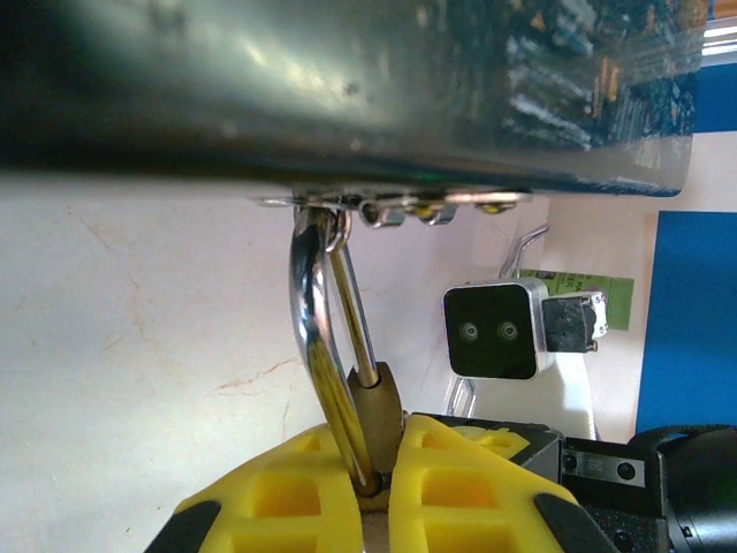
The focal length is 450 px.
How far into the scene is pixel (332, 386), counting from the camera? 65 mm.
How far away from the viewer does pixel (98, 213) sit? 107 mm.
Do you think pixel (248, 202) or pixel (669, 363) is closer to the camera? Pixel (248, 202).
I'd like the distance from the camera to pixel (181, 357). 131 mm.
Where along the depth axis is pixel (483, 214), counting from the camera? 358 mm.
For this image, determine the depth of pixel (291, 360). 175 mm.
